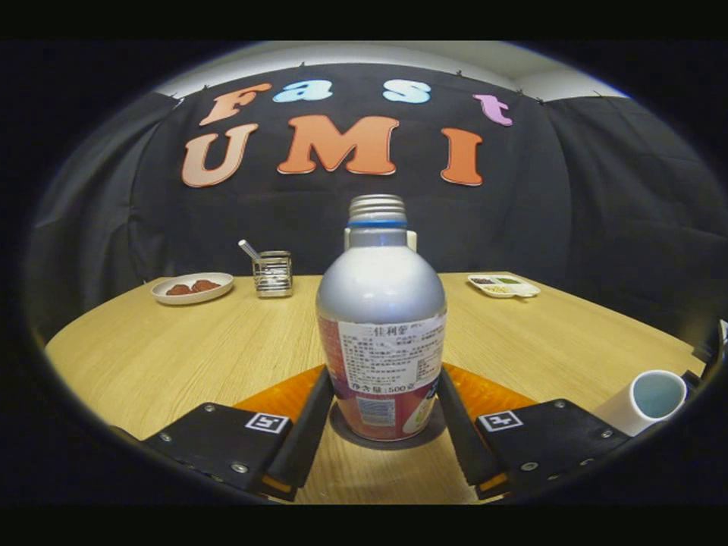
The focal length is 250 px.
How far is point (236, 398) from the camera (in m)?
0.16
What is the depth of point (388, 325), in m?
0.10
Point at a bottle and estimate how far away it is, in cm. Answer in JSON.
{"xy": [382, 308], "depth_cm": 9.9}
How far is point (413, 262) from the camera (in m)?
0.11
